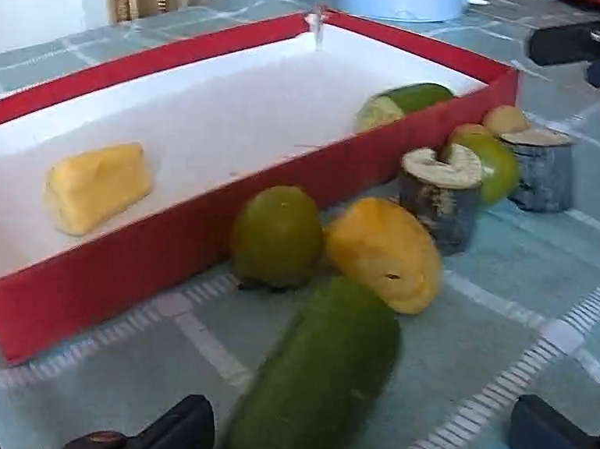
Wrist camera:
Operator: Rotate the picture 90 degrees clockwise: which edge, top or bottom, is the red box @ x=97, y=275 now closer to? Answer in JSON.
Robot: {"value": "top"}
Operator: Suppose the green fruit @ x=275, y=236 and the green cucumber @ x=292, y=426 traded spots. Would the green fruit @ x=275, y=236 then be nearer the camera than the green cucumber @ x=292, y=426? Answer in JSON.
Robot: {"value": "yes"}
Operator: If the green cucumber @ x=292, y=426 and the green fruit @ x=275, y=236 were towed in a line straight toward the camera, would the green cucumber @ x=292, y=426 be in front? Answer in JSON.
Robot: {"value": "yes"}
